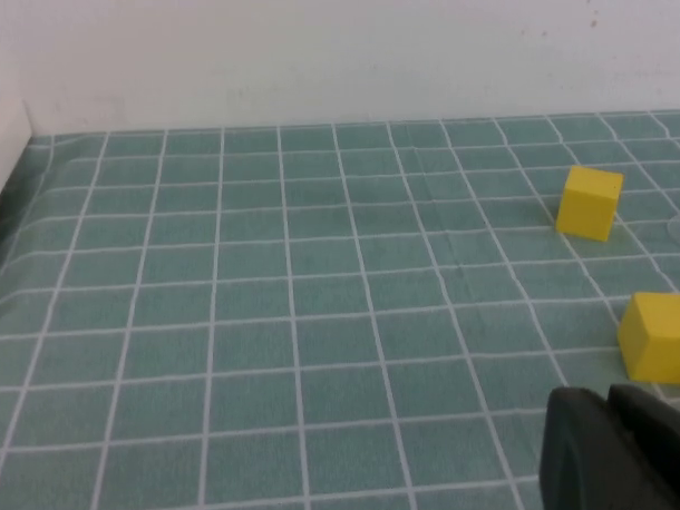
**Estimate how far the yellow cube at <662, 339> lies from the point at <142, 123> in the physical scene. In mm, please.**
~470 millimeters

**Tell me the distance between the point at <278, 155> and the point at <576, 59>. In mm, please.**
~293 millimeters

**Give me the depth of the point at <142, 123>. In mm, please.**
~626 millimeters

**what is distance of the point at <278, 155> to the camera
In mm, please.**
~594 millimeters

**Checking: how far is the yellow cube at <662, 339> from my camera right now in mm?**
~364 millimeters

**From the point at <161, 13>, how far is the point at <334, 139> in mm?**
~179 millimeters

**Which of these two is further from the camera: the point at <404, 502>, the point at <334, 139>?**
the point at <334, 139>

